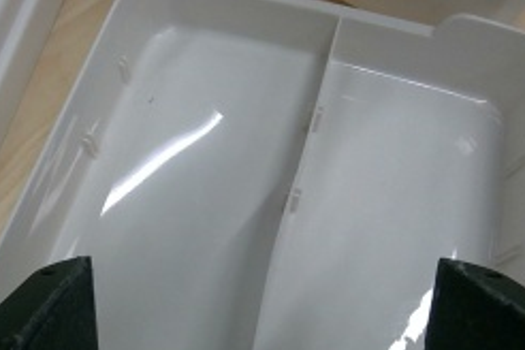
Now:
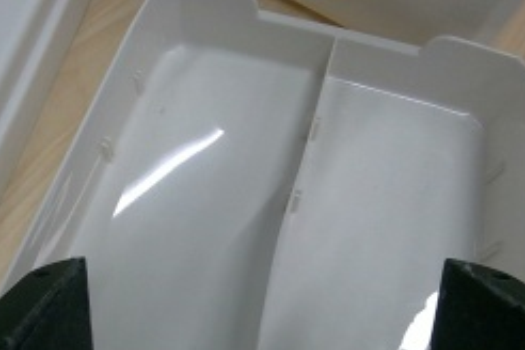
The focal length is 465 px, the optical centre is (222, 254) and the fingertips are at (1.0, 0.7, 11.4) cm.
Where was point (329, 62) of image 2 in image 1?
[333, 45]
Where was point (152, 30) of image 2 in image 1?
[137, 13]
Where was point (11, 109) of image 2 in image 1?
out of view
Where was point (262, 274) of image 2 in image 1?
[259, 277]
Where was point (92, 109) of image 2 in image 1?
[70, 103]
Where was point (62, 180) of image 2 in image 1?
[40, 179]
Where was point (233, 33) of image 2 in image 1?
[228, 13]
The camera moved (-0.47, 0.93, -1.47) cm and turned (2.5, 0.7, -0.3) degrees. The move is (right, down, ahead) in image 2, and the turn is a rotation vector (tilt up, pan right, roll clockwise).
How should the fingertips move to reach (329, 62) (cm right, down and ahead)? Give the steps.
Match in image 1: (333, 45)
Lens distortion: small
Corrected for the turn = (333, 45) rotated by (-2.5, -0.7, 0.3) degrees = (326, 70)
Disparity in y = 70 - 62 = 8 px, too small to triangulate
Depth by eye ≈ 21.4 cm
Right of the camera = (x - centre x) × depth / focal length = (329 - 222) × 21.4 / 465 = 4.9 cm
Down from the camera = (y - centre y) × depth / focal length = (62 - 254) × 21.4 / 465 = -8.8 cm
From the fingertips = (right, down, depth) - fingertips = (4.9, -8.8, 21.4) - (1.0, 0.7, 11.4) = (3.9, -9.5, 10.0) cm
Is that point where the fingertips would close? no
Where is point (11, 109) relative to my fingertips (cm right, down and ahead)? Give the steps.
Match in image 1: out of view, so can't triangulate
Depth by eye ≈ 19.2 cm
Right of the camera = (x - centre x) × depth / focal length = (11 - 222) × 19.2 / 465 = -8.7 cm
Down from the camera = (y - centre y) × depth / focal length = (109 - 254) × 19.2 / 465 = -6.0 cm
From the fingertips = (right, down, depth) - fingertips = (-8.7, -6.0, 19.2) - (1.0, 0.7, 11.4) = (-9.7, -6.7, 7.8) cm
Is that point where the fingertips would close? no
